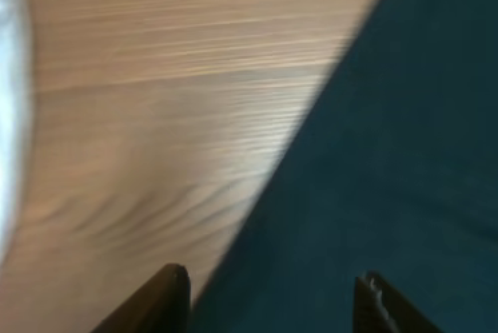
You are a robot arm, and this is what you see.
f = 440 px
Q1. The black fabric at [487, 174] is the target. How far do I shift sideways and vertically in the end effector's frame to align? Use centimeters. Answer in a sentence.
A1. In the gripper's own frame, pointing the fingers straight at the black fabric at [487, 174] calls for a shift of 18.6 cm right and 12.5 cm down.

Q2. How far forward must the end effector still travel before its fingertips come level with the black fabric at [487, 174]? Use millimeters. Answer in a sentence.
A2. Along the gripper's pointing direction, the black fabric at [487, 174] lies ahead of the fingertips by 252 mm.

